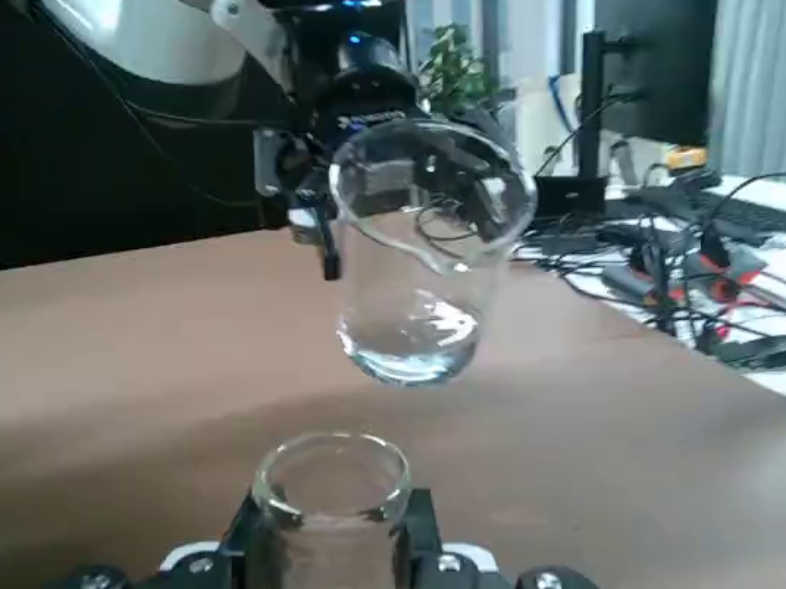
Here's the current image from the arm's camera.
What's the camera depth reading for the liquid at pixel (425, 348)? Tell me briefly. I'd estimate 12.1 inches.
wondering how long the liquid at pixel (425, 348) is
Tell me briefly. 3.0 inches, roughly.
